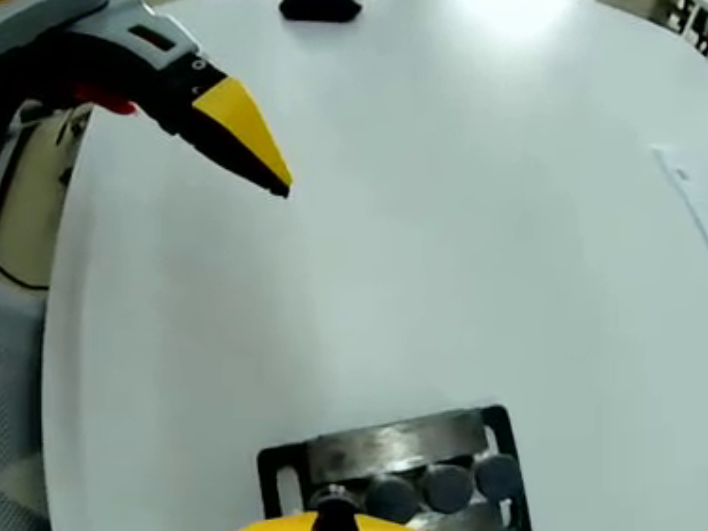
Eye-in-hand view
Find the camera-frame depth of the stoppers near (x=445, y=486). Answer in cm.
12.9 centimeters
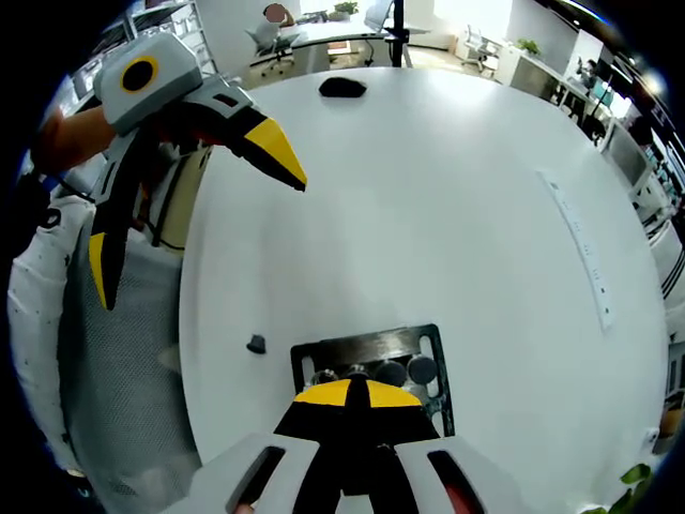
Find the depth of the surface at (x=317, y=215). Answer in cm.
25.2 centimeters
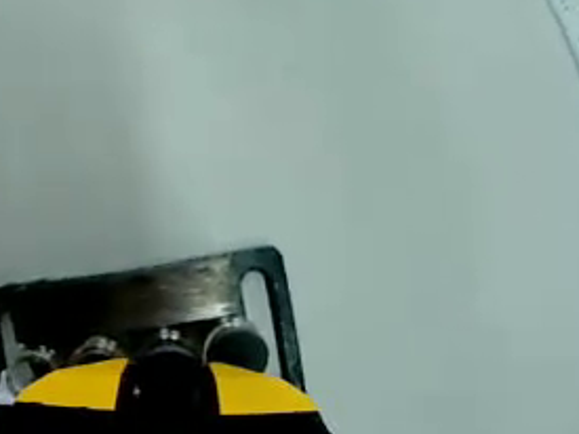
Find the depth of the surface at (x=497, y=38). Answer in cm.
27.3 centimeters
